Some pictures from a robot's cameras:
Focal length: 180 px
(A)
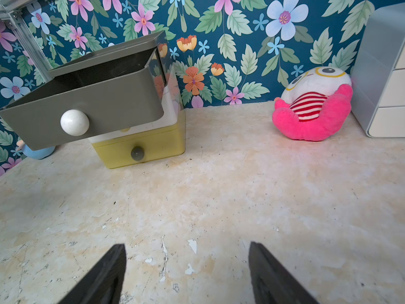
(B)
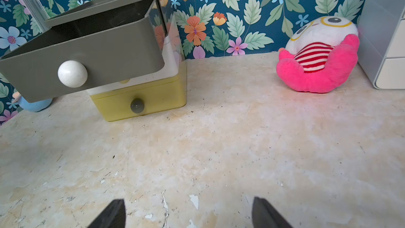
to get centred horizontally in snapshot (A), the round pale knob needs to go right.
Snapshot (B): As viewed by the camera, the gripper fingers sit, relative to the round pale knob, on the right.
